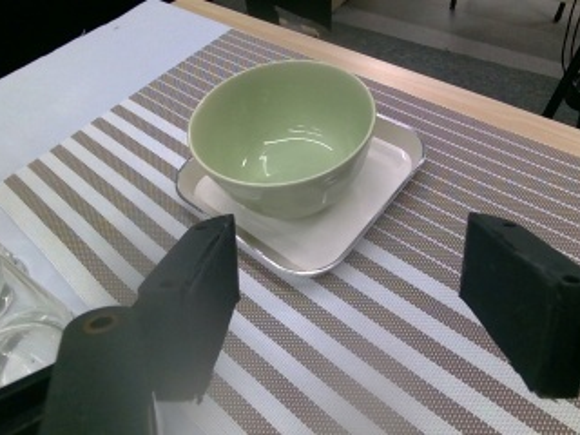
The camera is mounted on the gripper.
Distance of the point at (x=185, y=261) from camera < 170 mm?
Yes

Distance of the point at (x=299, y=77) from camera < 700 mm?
Yes

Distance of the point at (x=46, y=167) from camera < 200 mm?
No

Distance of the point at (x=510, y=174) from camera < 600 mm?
Yes

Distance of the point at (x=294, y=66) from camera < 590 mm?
Yes

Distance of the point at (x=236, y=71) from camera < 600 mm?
Yes

